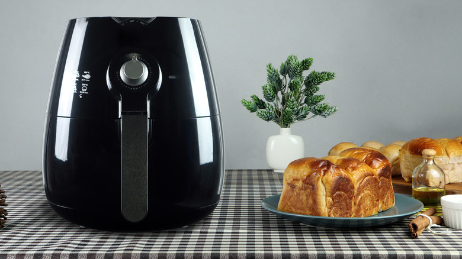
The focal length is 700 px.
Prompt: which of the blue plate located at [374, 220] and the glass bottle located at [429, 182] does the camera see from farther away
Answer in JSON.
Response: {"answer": "glass bottle"}

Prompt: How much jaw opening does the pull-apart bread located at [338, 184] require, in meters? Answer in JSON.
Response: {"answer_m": 0.097}

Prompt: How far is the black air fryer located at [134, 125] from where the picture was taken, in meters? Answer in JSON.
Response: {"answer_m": 0.999}

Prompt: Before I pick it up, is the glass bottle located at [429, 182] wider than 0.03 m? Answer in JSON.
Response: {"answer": true}

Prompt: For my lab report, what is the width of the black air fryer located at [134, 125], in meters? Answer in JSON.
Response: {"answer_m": 0.256}

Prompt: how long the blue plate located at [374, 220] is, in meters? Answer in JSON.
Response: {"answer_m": 0.242}

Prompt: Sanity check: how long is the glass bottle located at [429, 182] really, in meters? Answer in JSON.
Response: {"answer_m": 0.117}

